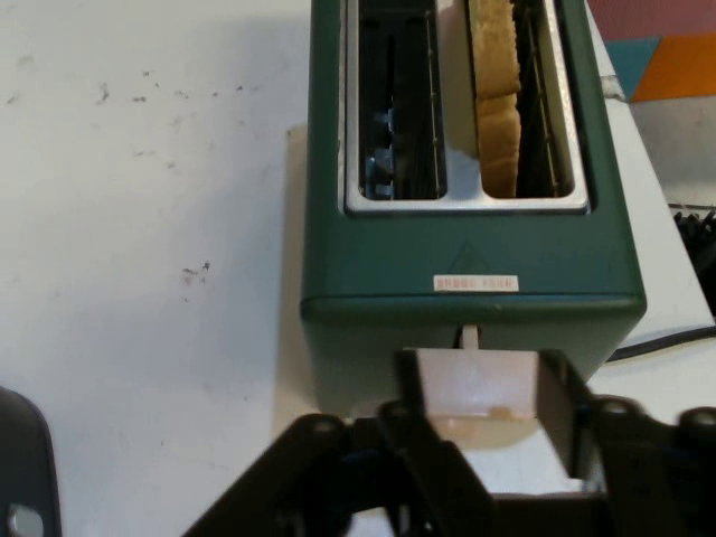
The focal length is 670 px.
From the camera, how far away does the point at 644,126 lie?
1.157 m

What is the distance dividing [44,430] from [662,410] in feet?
1.120

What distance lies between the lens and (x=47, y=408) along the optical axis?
0.386 metres

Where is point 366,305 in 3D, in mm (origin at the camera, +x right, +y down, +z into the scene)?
(3, 14, 241)

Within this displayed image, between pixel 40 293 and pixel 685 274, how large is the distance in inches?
15.44

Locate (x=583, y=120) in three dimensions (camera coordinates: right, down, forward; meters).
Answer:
(0.090, -0.059, 0.274)

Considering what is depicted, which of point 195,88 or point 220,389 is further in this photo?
point 195,88

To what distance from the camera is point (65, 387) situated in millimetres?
391

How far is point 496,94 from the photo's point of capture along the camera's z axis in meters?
0.245

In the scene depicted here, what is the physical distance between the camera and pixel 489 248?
24.8 centimetres

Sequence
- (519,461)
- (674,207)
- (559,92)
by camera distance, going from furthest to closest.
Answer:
1. (674,207)
2. (519,461)
3. (559,92)

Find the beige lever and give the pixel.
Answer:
[480,386]

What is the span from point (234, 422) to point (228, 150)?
18.7cm

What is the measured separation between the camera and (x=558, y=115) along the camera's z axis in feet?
0.913

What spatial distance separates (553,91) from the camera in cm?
28.5

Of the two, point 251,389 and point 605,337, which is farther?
point 251,389

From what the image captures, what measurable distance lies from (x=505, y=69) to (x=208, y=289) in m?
0.243

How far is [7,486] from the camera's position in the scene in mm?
317
